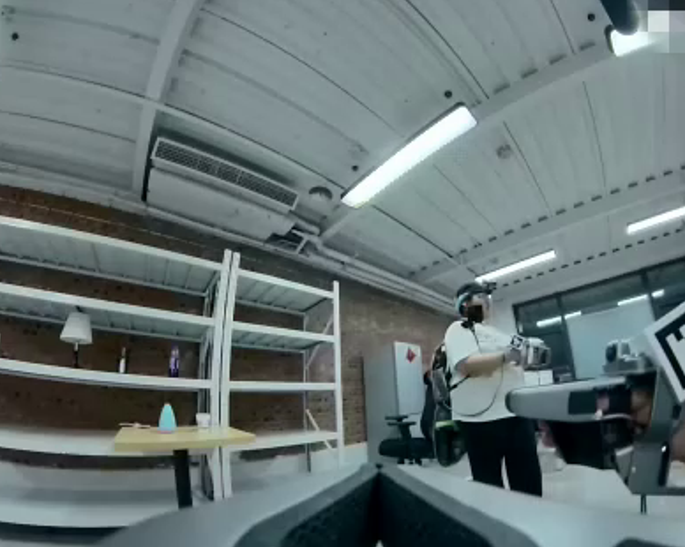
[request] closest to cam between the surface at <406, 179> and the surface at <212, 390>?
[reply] Looking at the surface at <406, 179> and the surface at <212, 390>, what sits nearer the lens is the surface at <212, 390>.
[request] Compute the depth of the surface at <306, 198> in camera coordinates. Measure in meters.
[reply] From the viewpoint of this photo, the surface at <306, 198> is 2.84 m away.
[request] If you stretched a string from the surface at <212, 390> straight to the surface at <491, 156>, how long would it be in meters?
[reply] The surface at <212, 390> and the surface at <491, 156> sit about 2.94 m from each other.
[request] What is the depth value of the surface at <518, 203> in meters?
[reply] From the lens, the surface at <518, 203> is about 2.70 m away.
